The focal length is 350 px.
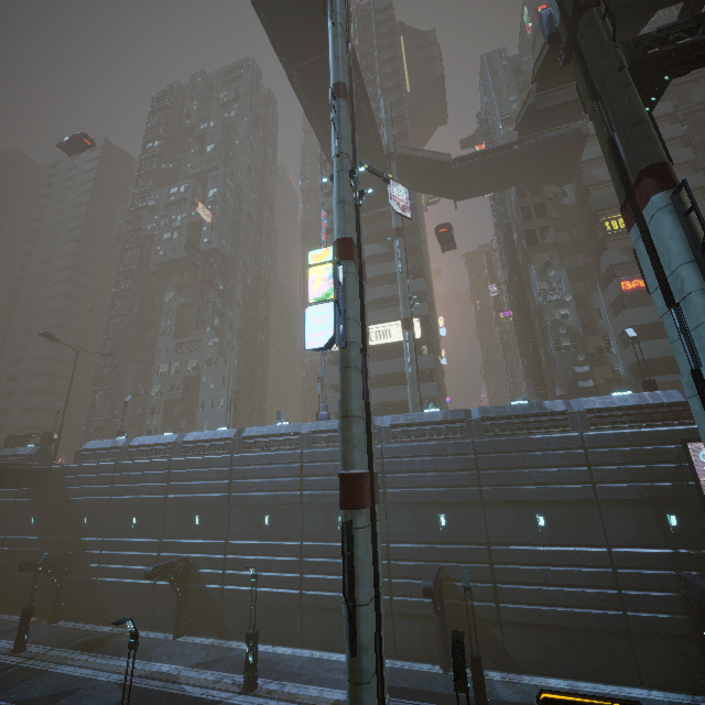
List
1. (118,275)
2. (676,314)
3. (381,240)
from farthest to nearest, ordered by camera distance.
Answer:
(118,275) > (381,240) > (676,314)

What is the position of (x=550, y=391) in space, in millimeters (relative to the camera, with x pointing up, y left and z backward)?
(-4198, -21228, -37844)

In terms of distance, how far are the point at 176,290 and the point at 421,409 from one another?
150ft

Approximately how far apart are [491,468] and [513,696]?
10385 millimetres

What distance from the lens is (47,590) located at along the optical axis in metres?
29.4

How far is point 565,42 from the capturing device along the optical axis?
1590 cm

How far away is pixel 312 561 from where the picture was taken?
76.1ft

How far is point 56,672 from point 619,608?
31.1m

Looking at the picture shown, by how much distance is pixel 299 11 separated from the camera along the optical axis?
24.9 meters

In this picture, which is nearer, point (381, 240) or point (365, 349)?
point (365, 349)

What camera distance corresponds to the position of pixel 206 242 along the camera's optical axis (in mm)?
52469

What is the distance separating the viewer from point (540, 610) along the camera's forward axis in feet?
61.5

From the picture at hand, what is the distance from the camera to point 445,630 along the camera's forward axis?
19562mm

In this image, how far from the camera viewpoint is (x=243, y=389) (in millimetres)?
52969

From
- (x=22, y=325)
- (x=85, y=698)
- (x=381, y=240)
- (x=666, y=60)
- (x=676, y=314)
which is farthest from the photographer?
(x=22, y=325)

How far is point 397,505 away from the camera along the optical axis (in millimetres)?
22750

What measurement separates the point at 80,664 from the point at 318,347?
25042mm

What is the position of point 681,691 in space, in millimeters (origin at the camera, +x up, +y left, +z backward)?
(-15840, -15377, -16484)

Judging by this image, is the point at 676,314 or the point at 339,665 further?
the point at 339,665

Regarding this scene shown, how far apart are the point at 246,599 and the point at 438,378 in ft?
88.6

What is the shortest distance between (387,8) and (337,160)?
203ft

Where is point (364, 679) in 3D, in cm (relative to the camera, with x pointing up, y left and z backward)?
(-893, -32, -963)

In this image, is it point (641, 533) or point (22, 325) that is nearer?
point (641, 533)
